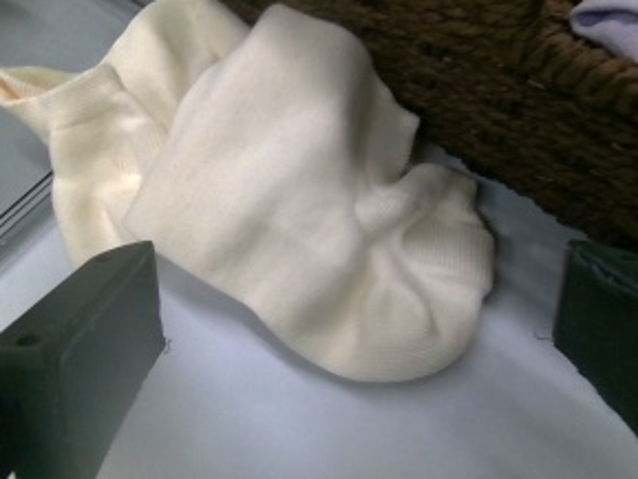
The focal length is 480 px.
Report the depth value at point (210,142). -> 5.5 in.
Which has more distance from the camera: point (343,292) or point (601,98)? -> Point (343,292).
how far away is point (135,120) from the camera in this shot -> 6.2 in.
